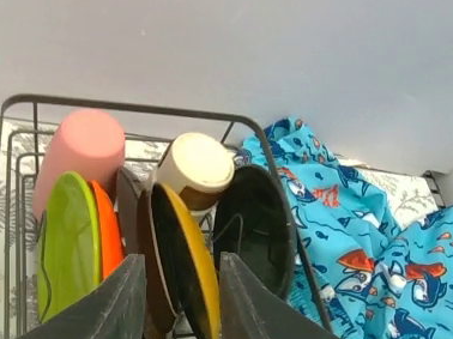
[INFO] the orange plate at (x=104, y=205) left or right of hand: left
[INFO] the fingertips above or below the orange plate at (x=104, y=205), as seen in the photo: below
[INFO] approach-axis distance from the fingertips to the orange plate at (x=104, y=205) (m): 0.116
